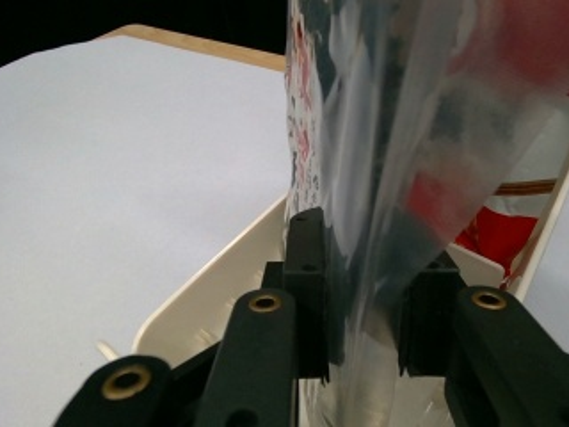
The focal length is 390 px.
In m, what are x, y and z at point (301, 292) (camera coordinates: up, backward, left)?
(-0.015, -0.076, -0.003)

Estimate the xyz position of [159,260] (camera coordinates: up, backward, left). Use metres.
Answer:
(-0.035, -0.293, 0.091)

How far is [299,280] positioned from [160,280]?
0.737ft

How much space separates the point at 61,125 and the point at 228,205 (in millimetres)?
251

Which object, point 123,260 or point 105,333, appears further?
point 123,260

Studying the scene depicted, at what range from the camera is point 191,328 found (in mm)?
216

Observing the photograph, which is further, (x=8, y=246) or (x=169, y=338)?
(x=8, y=246)

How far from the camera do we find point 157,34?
670mm

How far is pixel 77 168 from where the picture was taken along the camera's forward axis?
387mm

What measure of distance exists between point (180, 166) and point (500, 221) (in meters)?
0.283

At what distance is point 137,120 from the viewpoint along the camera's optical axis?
0.441 m

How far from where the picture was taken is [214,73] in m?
0.503

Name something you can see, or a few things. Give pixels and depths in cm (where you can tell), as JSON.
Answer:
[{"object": "red packet", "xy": [514, 233], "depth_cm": 17.9}, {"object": "bag", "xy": [406, 134]}, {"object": "tray wall", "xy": [212, 287], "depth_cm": 22.0}]

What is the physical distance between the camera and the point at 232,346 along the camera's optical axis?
61 mm

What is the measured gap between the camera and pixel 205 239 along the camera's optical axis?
0.302 meters

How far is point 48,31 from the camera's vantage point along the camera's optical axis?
3.555 feet

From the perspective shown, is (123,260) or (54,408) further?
(123,260)
